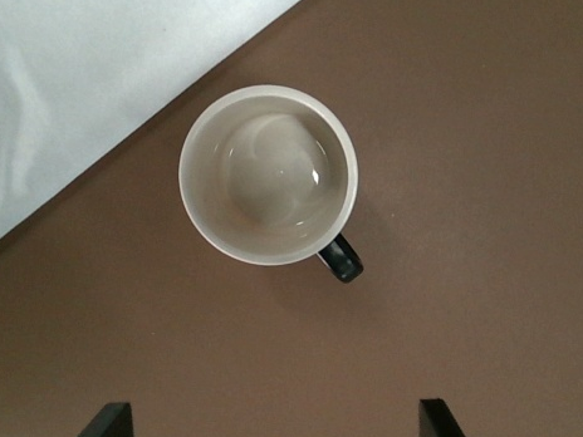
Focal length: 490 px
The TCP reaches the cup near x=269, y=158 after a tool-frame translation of 2 centimetres left, 9 centimetres up and 19 centimetres forward.
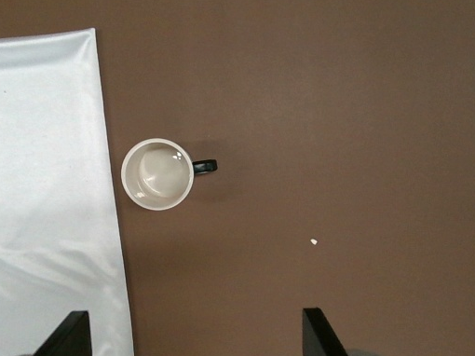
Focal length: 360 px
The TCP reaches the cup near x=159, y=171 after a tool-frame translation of 8 centimetres left, 3 centimetres up and 40 centimetres forward.
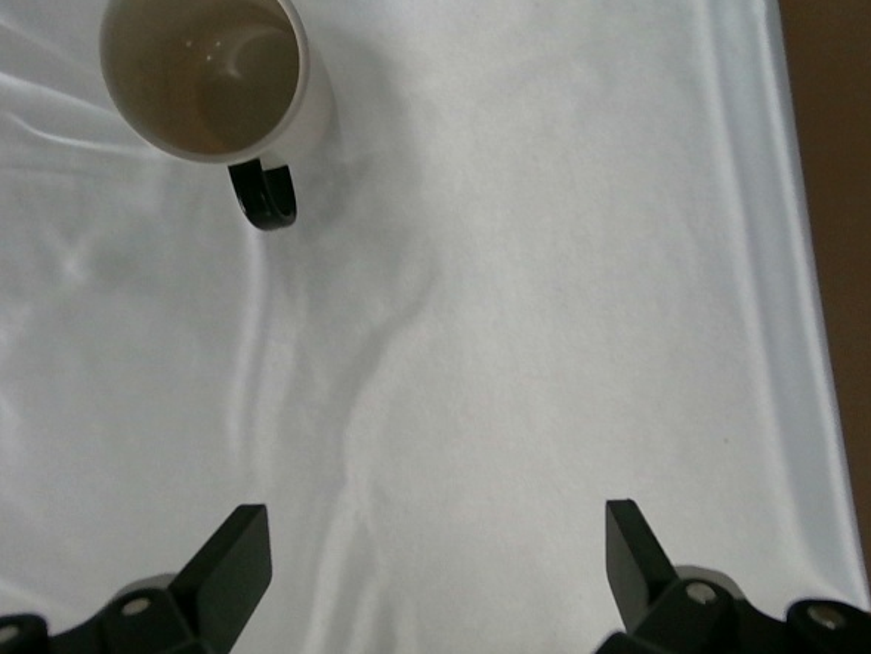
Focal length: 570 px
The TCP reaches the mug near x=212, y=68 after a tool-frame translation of 14 centimetres left, 18 centimetres up and 19 centimetres forward.
